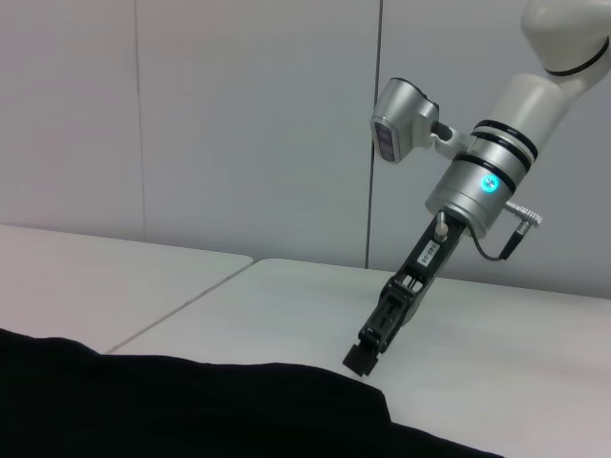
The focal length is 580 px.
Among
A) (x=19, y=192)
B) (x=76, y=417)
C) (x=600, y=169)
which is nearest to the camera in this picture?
(x=76, y=417)

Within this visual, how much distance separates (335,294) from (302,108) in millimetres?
278

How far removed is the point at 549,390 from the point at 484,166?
0.661 feet

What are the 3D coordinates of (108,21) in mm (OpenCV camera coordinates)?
(-284, -316, 877)

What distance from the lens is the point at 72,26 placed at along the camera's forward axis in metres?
0.90

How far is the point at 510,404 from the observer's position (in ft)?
1.57

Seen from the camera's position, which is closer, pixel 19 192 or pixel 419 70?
pixel 419 70

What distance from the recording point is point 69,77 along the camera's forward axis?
0.92 metres

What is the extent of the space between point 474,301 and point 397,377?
245 mm

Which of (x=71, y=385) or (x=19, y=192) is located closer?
(x=71, y=385)

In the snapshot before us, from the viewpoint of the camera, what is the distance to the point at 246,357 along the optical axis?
0.55m

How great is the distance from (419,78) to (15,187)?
2.261 feet

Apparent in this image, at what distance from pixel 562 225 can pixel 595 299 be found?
0.10 metres

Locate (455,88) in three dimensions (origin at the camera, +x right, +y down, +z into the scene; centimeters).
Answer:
(20.5, -18.9, 76.6)

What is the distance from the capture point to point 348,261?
2.844ft

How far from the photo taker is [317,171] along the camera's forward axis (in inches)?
33.41

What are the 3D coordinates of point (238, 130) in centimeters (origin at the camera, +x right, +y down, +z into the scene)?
(-9.1, -15.2, 86.7)

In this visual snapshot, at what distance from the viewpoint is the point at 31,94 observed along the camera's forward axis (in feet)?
3.10

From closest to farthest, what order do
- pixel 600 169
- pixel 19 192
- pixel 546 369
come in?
pixel 546 369
pixel 600 169
pixel 19 192

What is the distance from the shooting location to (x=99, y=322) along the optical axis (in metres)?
0.62

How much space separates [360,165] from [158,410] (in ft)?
1.64

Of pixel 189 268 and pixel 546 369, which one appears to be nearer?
pixel 546 369

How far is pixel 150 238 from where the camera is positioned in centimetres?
95.2
